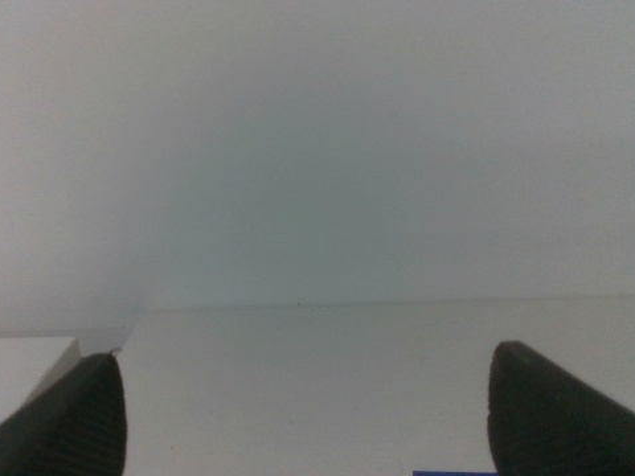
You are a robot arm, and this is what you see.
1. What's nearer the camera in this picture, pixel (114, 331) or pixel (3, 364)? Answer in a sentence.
Pixel (3, 364) is closer.
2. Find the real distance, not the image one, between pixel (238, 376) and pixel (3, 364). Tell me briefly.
22cm
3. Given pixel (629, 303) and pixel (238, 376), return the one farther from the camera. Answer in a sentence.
Pixel (629, 303) is deeper.
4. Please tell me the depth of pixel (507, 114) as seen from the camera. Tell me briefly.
Roughly 59cm from the viewpoint.
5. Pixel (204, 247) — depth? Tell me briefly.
About 64cm.
